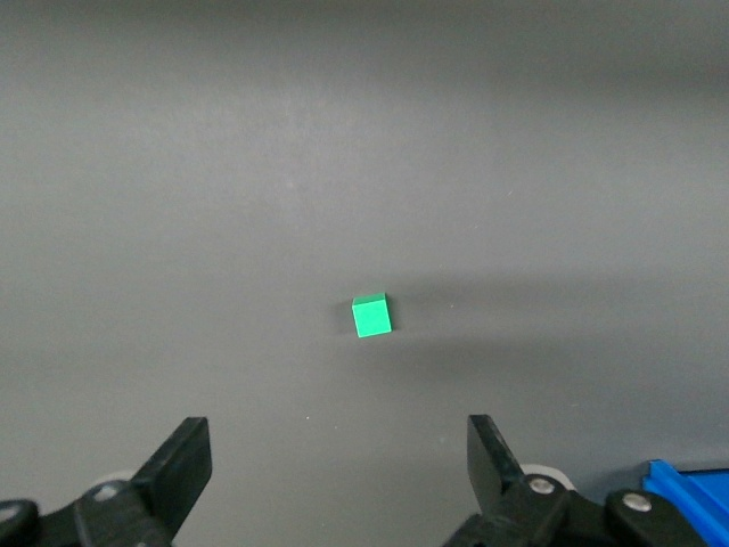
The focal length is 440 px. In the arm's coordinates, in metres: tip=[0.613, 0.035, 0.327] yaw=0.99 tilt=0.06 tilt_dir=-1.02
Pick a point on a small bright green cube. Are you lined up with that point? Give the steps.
Small bright green cube: at (370, 312)
Spot straight below the gripper: (367, 291)
Error right in the image ~ 0.004 m
Error up in the image ~ -0.018 m
Image right, in the arm's axes = (cos(yaw), sin(yaw)) = (cos(0.99), sin(0.99)) = (0.549, 0.836)
Image up, in the arm's axes = (-sin(yaw), cos(yaw)) = (-0.836, 0.549)
Move = error right * image right + error up * image up = 0.004 * (0.549, 0.836) + (-0.018) * (-0.836, 0.549) = (0.017, -0.007) m
Target = tip + move = (0.613, 0.035) + (0.017, -0.007) = (0.630, 0.028) m
Distance to move = sqrt(0.017**2 + (-0.007)**2) = 0.018 m
Lined up (within 0.02 m)? 0.018 < 0.02, so yes
